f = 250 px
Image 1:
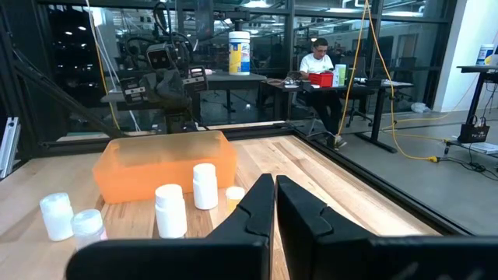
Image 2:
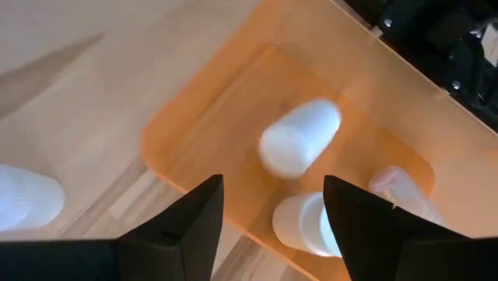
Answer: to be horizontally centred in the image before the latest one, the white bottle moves right.
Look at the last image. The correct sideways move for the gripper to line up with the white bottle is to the left.
